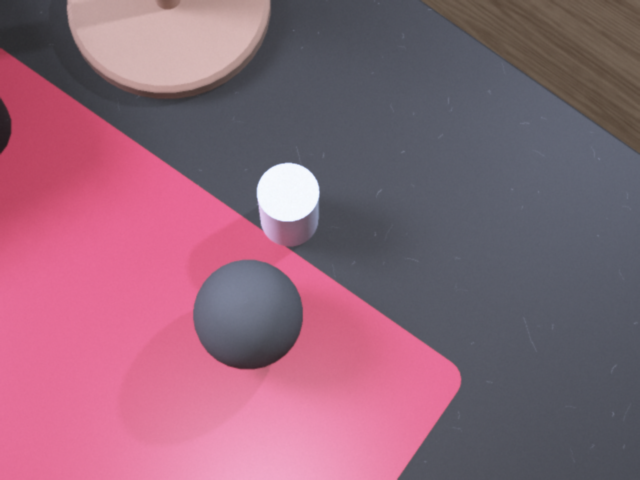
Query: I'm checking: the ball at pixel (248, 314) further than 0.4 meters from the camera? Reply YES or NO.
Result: YES
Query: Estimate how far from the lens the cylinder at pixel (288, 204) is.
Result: 0.558 meters
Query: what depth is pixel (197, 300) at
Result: 0.544 meters
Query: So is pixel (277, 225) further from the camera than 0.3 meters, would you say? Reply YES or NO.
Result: YES
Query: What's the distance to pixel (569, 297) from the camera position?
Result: 0.589 meters
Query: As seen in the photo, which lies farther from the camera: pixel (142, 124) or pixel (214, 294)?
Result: pixel (142, 124)
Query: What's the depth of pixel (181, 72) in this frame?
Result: 0.613 meters
